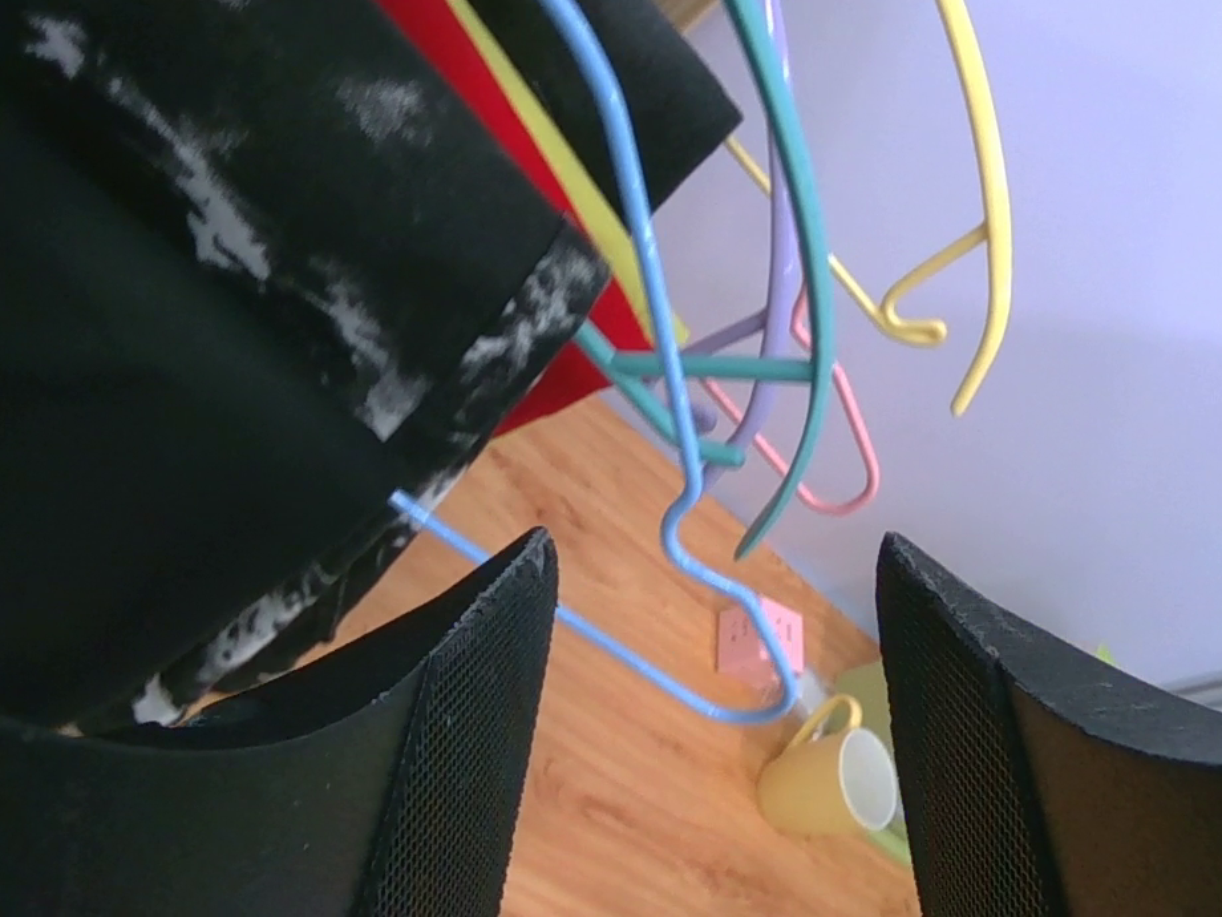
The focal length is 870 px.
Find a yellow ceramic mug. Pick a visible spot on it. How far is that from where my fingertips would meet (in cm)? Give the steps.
Where the fingertips would meet: at (714, 557), depth ≈ 14.9 cm
Yellow ceramic mug: at (828, 782), depth ≈ 71.5 cm
Forward = object depth - fingertip depth = 71.5 - 14.9 = 56.6 cm
Right of the fingertips ≈ 9.1 cm
Down from the fingertips ≈ 25.9 cm
Total distance = √(forward² + right² + down²) = √(56.6² + 9.1² + 25.9²) = 62.9 cm
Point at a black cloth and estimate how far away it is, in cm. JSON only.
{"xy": [686, 114], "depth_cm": 34.4}
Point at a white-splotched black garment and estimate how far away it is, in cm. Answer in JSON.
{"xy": [219, 77], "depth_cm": 19.3}
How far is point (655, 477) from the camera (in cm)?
84.6
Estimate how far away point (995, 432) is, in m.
0.788
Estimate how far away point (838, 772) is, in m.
0.708
